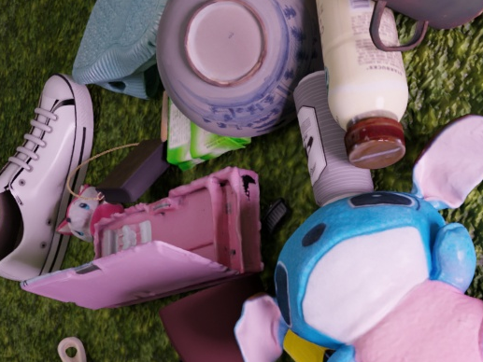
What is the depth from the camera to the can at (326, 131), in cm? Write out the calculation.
Edge pixels: (309, 74), (346, 197)
Physical size across the line of sight ≈ 9.6 cm
Size in pixels = √((346 − 309)² + (197 − 74)²) = 128 px
Focal length ≈ 860 px
Depth = focal length × physical size / size in pixels = 860 × 9.6 / 128 = 64.5 cm
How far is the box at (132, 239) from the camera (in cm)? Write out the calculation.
Edge pixels: (20, 285), (260, 218)
Physical size across the line of sight ≈ 21.7 cm
Size in pixels = √((260 − 20)² + (285 − 218)²) = 249 px
Depth = focal length × physical size / size in pixels = 860 × 21.7 / 249 = 74.9 cm
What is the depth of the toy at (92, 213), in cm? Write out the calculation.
Edge pixels: (93, 186), (60, 234)
Physical size across the line of sight ≈ 6.1 cm
Size in pixels = √((93 − 60)² + (234 − 186)²) = 58 px
Depth = focal length × physical size / size in pixels = 860 × 6.1 / 58 = 90.4 cm
